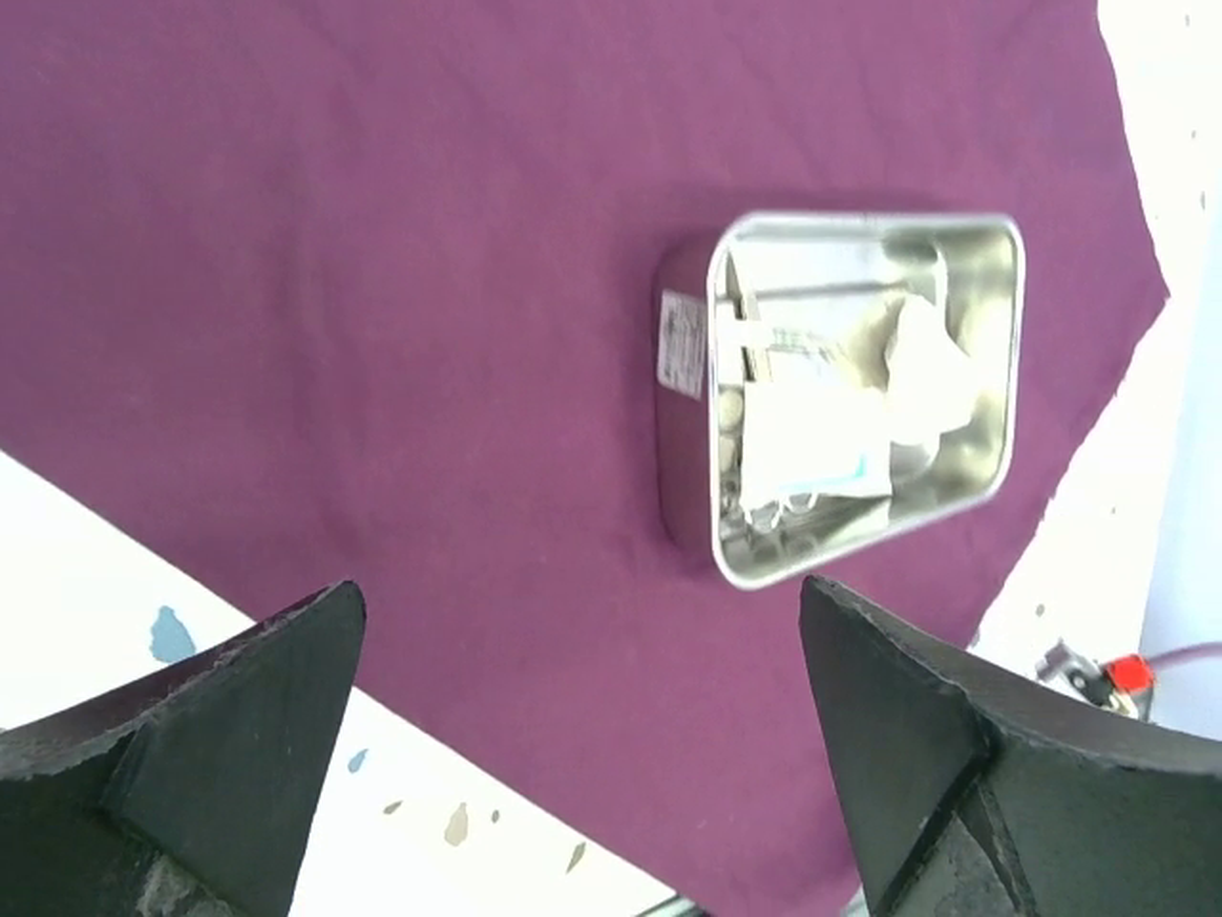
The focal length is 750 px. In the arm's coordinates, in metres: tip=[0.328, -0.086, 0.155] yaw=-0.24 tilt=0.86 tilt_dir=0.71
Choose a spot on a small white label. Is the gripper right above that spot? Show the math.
Small white label: pixel (680, 333)
Spot straight below the gripper: (367, 473)
Error right in the image: about 0.125 m
Error up in the image: about 0.050 m
Image right, in the arm's axes = (cos(yaw), sin(yaw)) = (cos(-0.24), sin(-0.24)) = (0.971, -0.238)
Image up, in the arm's axes = (-sin(yaw), cos(yaw)) = (0.238, 0.971)
Move = error right * image right + error up * image up = 0.125 * (0.971, -0.238) + 0.050 * (0.238, 0.971) = (0.133, 0.019) m
Target = tip + move = (0.328, -0.086) + (0.133, 0.019) = (0.461, -0.067) m
Length of the move = sqrt(0.133^2 + 0.019^2) = 0.134 m
Lined up (within 0.02 m)? 0.134 >= 0.02, so no
